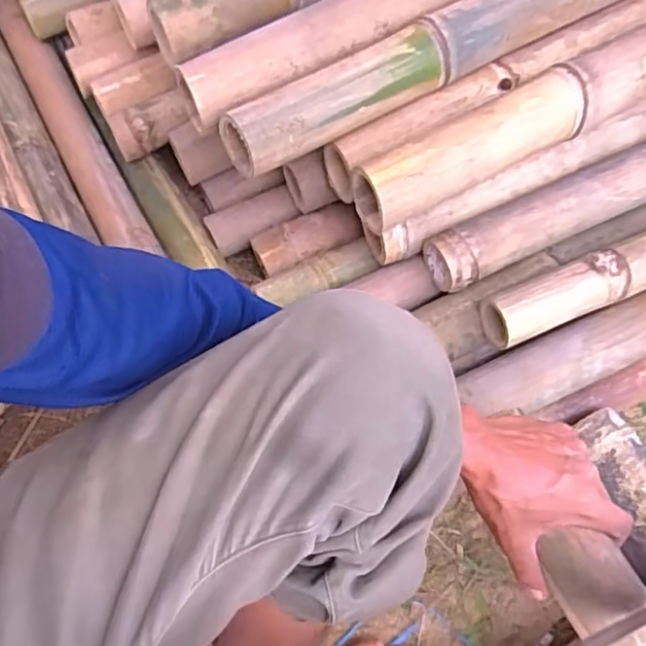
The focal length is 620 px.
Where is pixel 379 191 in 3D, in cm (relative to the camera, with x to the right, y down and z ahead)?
(5.2, -11.7, 60.9)

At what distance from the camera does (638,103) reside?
723 millimetres

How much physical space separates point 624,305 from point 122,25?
711 millimetres

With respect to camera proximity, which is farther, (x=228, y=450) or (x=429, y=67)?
(x=429, y=67)

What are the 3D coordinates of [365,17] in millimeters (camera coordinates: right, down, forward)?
(40, -295, 671)

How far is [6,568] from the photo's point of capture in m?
0.336

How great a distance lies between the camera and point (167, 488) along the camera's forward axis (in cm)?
30.6

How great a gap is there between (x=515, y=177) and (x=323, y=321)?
47.2cm

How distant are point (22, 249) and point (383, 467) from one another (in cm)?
18.8

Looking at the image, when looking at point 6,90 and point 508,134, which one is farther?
point 6,90

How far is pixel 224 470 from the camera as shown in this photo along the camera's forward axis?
0.974 feet

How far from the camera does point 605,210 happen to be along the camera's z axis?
2.283ft

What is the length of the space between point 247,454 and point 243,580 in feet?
0.259

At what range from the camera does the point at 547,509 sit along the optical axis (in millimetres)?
463

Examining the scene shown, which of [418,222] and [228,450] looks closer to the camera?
[228,450]

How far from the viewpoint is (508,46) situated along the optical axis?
69.8 centimetres

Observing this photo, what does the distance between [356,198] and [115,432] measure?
0.414 meters

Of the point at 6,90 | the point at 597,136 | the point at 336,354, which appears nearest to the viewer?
the point at 336,354

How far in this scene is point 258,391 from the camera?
29.7 cm

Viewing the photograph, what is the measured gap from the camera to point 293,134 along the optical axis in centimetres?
61.6

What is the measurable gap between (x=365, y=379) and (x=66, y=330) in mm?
137

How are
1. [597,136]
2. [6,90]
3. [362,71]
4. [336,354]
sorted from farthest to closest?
1. [6,90]
2. [597,136]
3. [362,71]
4. [336,354]

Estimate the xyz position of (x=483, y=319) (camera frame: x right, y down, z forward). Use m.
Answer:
(0.163, 0.002, 0.649)
